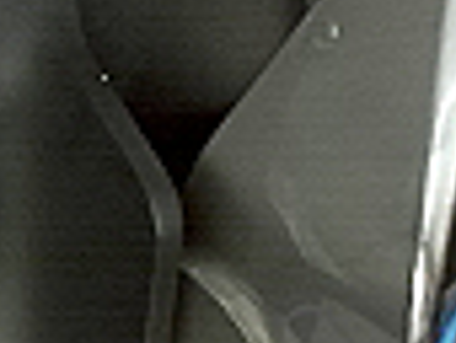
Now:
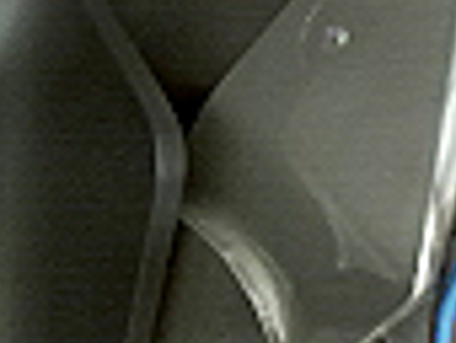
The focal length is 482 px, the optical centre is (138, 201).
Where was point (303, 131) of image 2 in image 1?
[294, 184]
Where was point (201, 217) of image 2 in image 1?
[199, 264]
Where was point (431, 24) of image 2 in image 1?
[413, 82]
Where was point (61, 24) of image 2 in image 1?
[53, 89]
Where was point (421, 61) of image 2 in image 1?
[404, 119]
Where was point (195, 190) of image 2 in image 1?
[193, 241]
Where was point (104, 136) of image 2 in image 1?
[102, 197]
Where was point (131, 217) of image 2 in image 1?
[134, 272]
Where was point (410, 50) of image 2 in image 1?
[393, 108]
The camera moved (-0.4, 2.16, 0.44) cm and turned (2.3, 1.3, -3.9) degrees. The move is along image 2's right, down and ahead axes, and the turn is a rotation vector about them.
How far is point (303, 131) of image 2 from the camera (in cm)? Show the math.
Match in image 1: (294, 184)
Lens distortion: small
Corrected for the turn = (294, 184) rotated by (-2.3, -1.3, 3.9) degrees = (282, 214)
Disparity in y = 214 − 131 = 83 px
Pixels from centre = 214 − 201 = 13 px
Depth = (focal length × move down − pixels from centre × move ahead) ÷ disparity = (482 × 2.16 − 13 × 0.44) ÷ 83 = (1041.12 − 5.72) ÷ 83 = 1035.4 ÷ 83 = 12.5 cm
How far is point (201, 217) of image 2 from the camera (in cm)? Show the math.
Match in image 1: (199, 264)
Lens distortion: small
Corrected for the turn = (199, 264) rotated by (-2.3, -1.3, 3.9) degrees = (183, 287)
Disparity in y = 287 − 217 = 70 px
Pixels from centre = 287 − 201 = 86 px
Depth = (focal length × move down − pixels from centre × move ahead) ÷ disparity = (482 × 2.16 − 86 × 0.44) ÷ 70 = (1041.12 − 37.84) ÷ 70 = 1003.28 ÷ 70 = 14.3 cm
